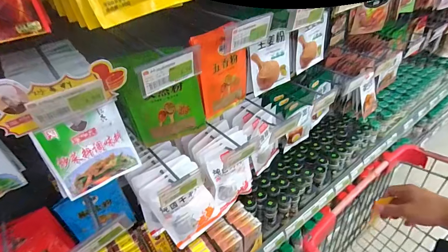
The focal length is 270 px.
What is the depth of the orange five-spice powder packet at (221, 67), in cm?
52.6
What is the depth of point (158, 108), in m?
0.451
